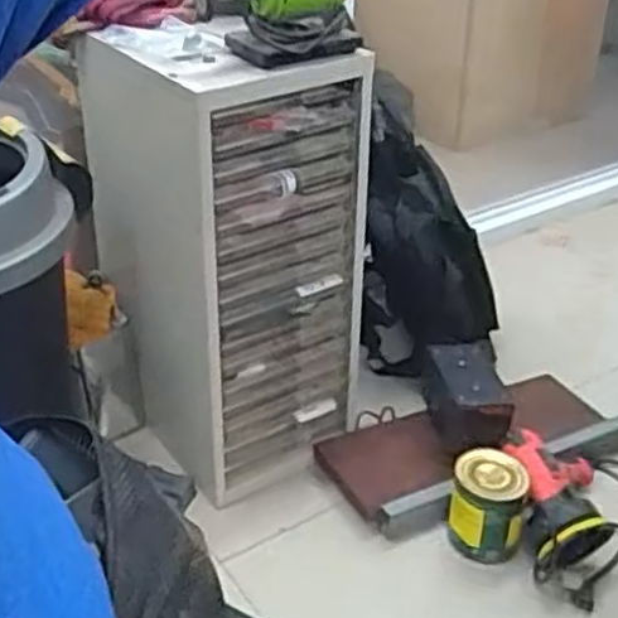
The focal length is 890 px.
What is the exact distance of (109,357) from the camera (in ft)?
4.800

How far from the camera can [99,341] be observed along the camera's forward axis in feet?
4.662

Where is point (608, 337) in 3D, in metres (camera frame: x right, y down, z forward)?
(0.632, 0.056, 1.961)

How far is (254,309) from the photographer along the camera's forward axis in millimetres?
1314

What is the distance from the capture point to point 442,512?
141.6 cm

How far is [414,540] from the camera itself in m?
1.405

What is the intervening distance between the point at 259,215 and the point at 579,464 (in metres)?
0.677

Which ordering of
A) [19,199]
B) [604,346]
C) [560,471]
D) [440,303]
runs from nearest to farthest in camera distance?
[19,199], [560,471], [440,303], [604,346]

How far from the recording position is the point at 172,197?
136.6 centimetres

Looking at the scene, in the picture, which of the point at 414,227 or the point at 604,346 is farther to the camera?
the point at 604,346

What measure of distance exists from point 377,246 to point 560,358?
21.00 inches

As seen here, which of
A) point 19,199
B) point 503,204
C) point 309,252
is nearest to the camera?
point 19,199

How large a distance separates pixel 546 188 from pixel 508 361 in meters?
0.760

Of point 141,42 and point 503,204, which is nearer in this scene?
point 141,42

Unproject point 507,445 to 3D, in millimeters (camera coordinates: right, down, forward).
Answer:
(302, 207, 1414)

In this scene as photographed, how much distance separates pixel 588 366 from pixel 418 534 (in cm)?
67.1

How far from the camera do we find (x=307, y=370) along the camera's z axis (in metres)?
1.440

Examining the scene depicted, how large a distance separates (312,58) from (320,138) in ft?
0.380

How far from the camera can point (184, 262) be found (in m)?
1.416

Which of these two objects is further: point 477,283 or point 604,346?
point 604,346

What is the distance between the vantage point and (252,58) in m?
1.140

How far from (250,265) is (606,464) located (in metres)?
0.739

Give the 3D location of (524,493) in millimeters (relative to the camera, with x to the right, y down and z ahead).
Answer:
(300, 258, 1307)
